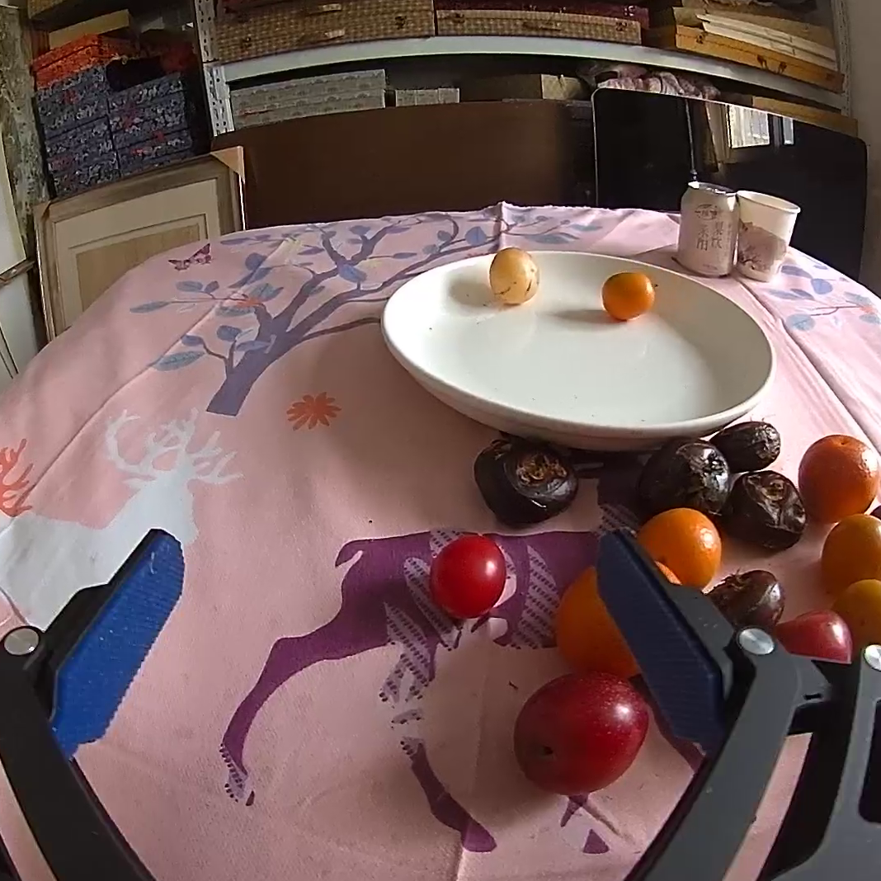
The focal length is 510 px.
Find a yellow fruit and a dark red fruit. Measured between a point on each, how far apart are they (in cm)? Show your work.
Yellow fruit: pixel (513, 275), depth ≈ 36.6 cm
Dark red fruit: pixel (581, 731), depth ≈ 10.6 cm
Gap across the image ≈ 18.4 cm
Depth gap = 36.6 − 10.6 = 26.0 cm
Total distance = √(gap across the image² + depth gap²) = √(18.4² + 26.0²) = 31.9 cm
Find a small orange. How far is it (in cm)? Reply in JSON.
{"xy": [628, 295], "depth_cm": 33.9}
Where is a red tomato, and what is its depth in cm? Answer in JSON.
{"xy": [468, 576], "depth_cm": 16.8}
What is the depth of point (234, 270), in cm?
54.3
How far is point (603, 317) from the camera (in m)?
0.360
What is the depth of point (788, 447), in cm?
22.6
